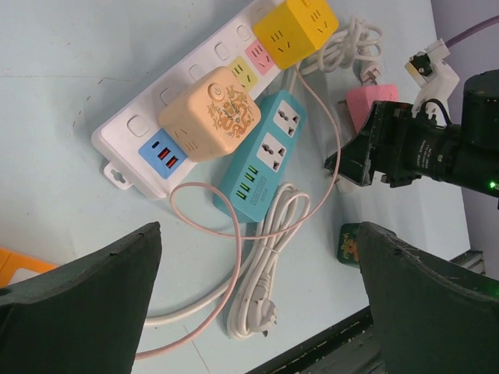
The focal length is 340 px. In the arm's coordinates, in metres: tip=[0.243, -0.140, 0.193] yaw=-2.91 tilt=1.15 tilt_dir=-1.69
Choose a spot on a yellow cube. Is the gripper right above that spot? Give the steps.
Yellow cube: pixel (294, 30)
Where the gripper would land: (130, 236)
Error right in the image ≈ 0.127 m
Error up in the image ≈ 0.209 m
Image right, in the arm's axes = (cos(yaw), sin(yaw)) = (cos(-2.91), sin(-2.91)) = (-0.973, -0.230)
Image up, in the arm's axes = (-sin(yaw), cos(yaw)) = (0.230, -0.973)
Move = error right * image right + error up * image up = 0.127 * (-0.973, -0.230) + 0.209 * (0.230, -0.973) = (-0.076, -0.233) m
Target = tip + move = (0.243, -0.140) + (-0.076, -0.233) = (0.167, -0.373) m
Length of the move = sqrt((-0.076)^2 + (-0.233)^2) = 0.245 m
Lined up (within 0.02 m)? 0.245 >= 0.02, so no
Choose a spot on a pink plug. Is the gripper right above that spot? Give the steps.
Pink plug: pixel (362, 95)
Where the gripper would land: (130, 236)
Error right in the image ≈ 0.289 m
Error up in the image ≈ 0.196 m
Image right, in the arm's axes = (cos(yaw), sin(yaw)) = (cos(-2.91), sin(-2.91)) = (-0.973, -0.230)
Image up, in the arm's axes = (-sin(yaw), cos(yaw)) = (0.230, -0.973)
Move = error right * image right + error up * image up = 0.289 * (-0.973, -0.230) + 0.196 * (0.230, -0.973) = (-0.236, -0.257) m
Target = tip + move = (0.243, -0.140) + (-0.236, -0.257) = (0.007, -0.397) m
Length of the move = sqrt((-0.236)^2 + (-0.257)^2) = 0.349 m
Lined up (within 0.02 m)? 0.349 >= 0.02, so no
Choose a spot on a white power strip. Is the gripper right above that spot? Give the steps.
White power strip: pixel (232, 48)
Where the gripper would land: (130, 236)
Error right in the image ≈ 0.083 m
Error up in the image ≈ 0.196 m
Image right, in the arm's axes = (cos(yaw), sin(yaw)) = (cos(-2.91), sin(-2.91)) = (-0.973, -0.230)
Image up, in the arm's axes = (-sin(yaw), cos(yaw)) = (0.230, -0.973)
Move = error right * image right + error up * image up = 0.083 * (-0.973, -0.230) + 0.196 * (0.230, -0.973) = (-0.036, -0.210) m
Target = tip + move = (0.243, -0.140) + (-0.036, -0.210) = (0.207, -0.350) m
Length of the move = sqrt((-0.036)^2 + (-0.210)^2) = 0.213 m
Lined up (within 0.02 m)? 0.213 >= 0.02, so no
